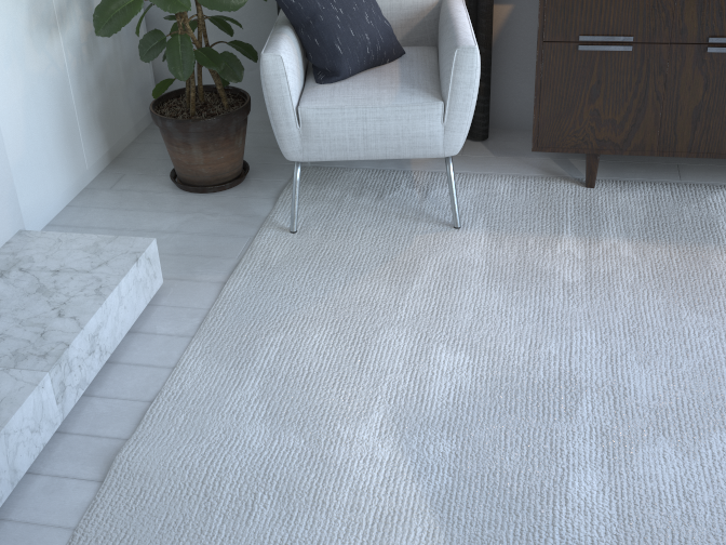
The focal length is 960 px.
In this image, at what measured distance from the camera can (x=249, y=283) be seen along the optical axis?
2.51m

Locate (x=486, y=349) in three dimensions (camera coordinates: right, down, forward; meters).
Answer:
(0.28, 0.18, 2.21)

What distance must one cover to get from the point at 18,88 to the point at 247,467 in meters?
1.39

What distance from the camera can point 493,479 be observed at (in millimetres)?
1849

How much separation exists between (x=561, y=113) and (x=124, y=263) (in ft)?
4.33

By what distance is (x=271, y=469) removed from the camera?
189 cm

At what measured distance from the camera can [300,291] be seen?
8.12 feet

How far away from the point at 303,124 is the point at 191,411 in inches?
35.7

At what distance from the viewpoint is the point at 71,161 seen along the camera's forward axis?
298 cm

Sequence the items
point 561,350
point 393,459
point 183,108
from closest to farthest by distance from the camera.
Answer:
point 393,459
point 561,350
point 183,108

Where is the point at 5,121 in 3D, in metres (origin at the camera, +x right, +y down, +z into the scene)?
(-0.98, -0.41, 2.61)

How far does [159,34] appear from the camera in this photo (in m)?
2.83

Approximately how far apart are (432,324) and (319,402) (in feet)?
1.27

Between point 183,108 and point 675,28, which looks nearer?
point 675,28

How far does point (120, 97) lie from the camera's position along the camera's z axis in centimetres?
328

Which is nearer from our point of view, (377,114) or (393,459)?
(393,459)

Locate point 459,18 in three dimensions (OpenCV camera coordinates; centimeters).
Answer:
(27, -71, 268)

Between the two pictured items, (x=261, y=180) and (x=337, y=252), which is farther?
(x=261, y=180)

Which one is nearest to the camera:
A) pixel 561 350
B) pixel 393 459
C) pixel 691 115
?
pixel 393 459

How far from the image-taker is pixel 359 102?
2584 millimetres

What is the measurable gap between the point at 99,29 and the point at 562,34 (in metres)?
1.28

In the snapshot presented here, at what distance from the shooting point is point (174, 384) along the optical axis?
215cm

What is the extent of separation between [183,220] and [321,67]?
2.04ft
